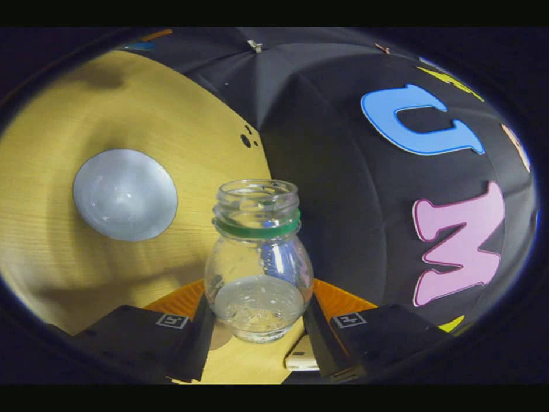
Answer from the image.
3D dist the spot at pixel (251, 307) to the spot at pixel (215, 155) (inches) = 12
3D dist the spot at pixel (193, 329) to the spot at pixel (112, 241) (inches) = 5
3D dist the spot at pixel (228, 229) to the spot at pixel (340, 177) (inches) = 16
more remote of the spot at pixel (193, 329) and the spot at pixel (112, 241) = spot at pixel (112, 241)
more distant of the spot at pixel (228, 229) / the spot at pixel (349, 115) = spot at pixel (349, 115)
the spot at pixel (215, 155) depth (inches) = 12
